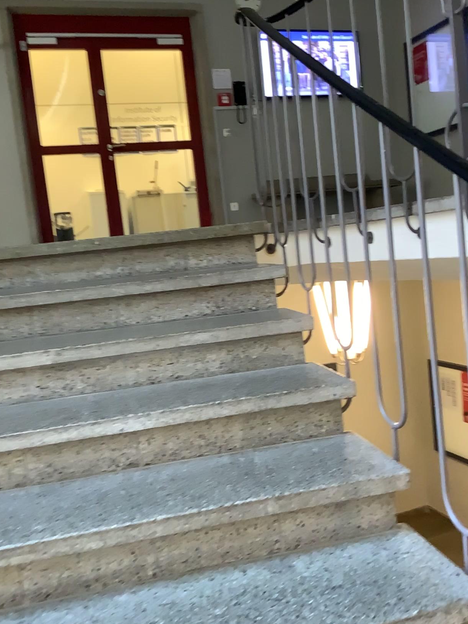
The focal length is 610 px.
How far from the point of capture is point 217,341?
2.02 metres

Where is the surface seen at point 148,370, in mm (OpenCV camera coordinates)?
(-278, 192, 1999)

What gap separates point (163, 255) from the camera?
255 cm

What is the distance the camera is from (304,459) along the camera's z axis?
1.66m

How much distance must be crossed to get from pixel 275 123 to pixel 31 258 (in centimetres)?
112

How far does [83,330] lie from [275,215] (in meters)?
0.95

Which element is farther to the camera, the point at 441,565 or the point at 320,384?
the point at 320,384

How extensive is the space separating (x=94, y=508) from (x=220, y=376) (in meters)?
0.65

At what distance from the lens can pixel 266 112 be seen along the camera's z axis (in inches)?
95.2

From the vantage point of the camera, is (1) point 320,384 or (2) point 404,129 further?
(1) point 320,384

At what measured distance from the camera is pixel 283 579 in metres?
1.38

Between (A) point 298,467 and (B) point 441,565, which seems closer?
(B) point 441,565

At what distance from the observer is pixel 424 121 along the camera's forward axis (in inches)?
81.5

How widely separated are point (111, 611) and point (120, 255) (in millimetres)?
1501

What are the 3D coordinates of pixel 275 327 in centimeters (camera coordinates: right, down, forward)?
(14, 5, 206)

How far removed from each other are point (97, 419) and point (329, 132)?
1.31 metres

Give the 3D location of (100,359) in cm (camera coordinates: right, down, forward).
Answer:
(-43, 15, 196)

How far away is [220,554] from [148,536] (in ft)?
0.60

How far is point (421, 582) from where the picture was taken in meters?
1.33

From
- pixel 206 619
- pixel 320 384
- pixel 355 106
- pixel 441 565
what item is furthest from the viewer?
pixel 320 384

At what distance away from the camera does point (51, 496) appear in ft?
5.07

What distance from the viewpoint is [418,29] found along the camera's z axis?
2066 mm

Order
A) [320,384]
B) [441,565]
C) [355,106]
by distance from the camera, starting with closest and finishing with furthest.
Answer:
[441,565]
[355,106]
[320,384]
